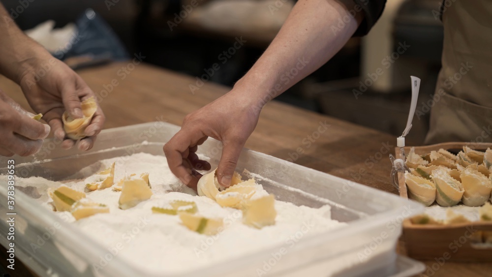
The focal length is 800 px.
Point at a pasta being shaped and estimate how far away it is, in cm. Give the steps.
Location: (81, 122)
Opposite edges: (67, 136), (95, 100)
Size in pixels = √((95 - 67)² + (136 - 100)²) = 46 px
True size ≈ 6.5 cm
Distance = focal length × true size / size in pixels = 800 × 6.5 / 46 = 113.0 cm
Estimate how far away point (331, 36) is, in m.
1.139
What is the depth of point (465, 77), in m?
1.156
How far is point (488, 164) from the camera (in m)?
0.992
